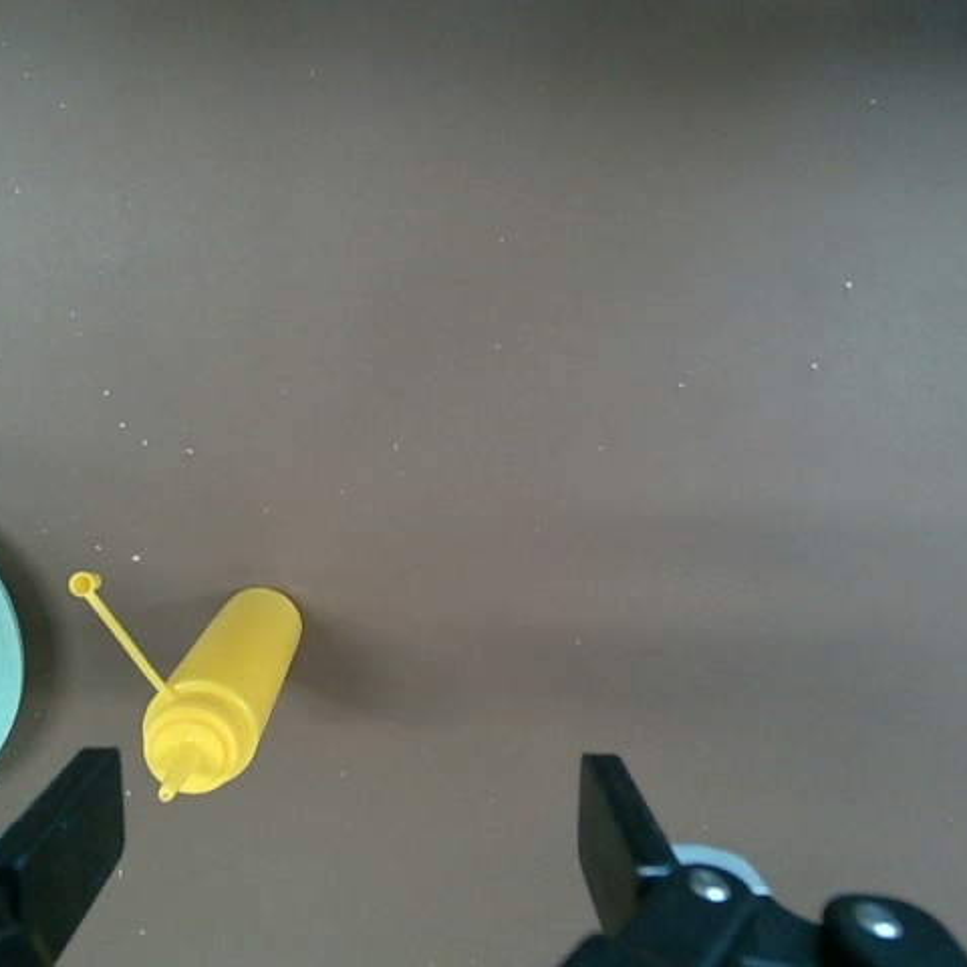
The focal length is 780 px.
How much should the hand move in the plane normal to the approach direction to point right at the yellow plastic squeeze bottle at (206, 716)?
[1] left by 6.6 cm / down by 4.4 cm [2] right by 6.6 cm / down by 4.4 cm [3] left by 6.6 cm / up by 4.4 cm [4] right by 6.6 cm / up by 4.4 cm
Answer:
1
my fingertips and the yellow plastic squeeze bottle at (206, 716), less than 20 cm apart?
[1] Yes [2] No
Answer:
1
